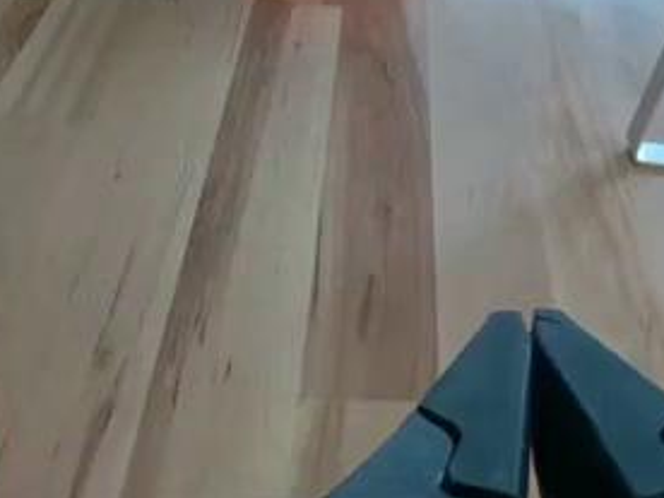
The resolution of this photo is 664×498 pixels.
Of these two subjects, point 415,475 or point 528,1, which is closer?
point 415,475

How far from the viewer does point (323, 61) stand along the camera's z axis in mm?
367

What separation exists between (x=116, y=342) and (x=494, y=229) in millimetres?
140

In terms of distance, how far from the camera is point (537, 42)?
397mm

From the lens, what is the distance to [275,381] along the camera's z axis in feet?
0.816

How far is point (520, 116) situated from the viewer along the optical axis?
35.1cm

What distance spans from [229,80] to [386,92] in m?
0.069

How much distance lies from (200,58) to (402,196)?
118 mm

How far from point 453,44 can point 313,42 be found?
0.230ft

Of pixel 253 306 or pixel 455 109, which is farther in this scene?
pixel 455 109

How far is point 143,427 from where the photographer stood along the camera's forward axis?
0.774 ft

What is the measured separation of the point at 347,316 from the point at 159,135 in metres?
0.113

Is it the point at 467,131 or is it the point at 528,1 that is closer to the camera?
the point at 467,131

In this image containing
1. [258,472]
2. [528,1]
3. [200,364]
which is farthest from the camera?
[528,1]

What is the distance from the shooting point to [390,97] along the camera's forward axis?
0.353 metres

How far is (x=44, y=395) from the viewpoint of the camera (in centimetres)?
24.1

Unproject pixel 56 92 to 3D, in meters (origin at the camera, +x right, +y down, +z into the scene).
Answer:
(-0.109, -0.064, 0.334)

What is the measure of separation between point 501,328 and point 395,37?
0.313 metres

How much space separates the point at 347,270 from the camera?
11.05 inches

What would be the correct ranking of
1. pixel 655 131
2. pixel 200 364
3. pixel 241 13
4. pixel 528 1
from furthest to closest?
1. pixel 528 1
2. pixel 241 13
3. pixel 655 131
4. pixel 200 364

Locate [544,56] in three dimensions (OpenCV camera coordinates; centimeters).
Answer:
(11.0, -9.9, 38.9)

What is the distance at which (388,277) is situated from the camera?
0.280m

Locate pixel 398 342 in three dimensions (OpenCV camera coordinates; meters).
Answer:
(0.023, 0.031, 0.261)
